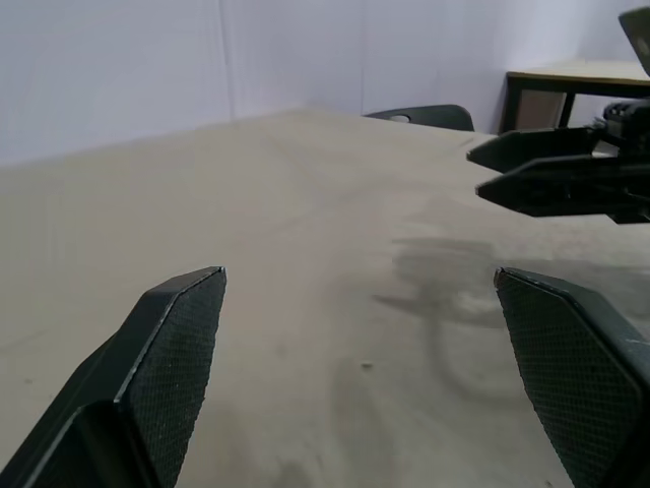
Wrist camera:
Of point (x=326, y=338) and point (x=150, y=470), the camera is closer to point (x=150, y=470).
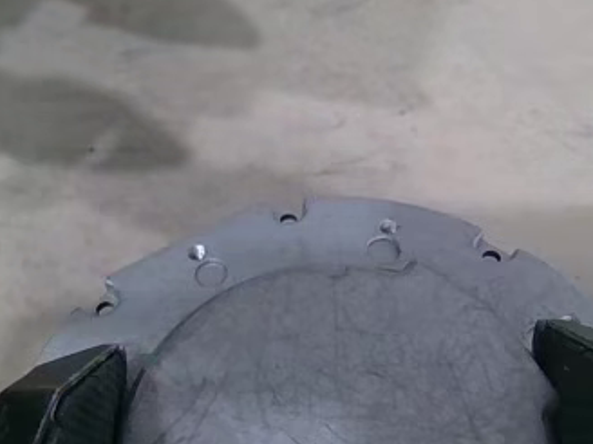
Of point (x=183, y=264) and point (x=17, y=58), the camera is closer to point (x=183, y=264).
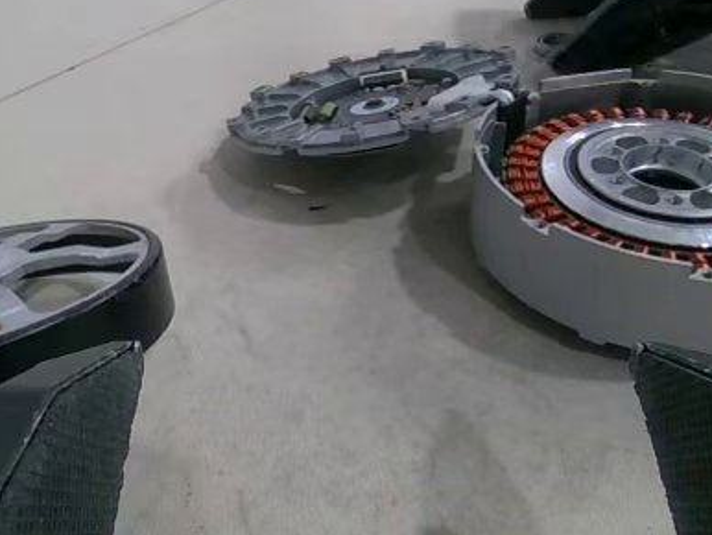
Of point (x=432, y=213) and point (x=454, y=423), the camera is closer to point (x=454, y=423).
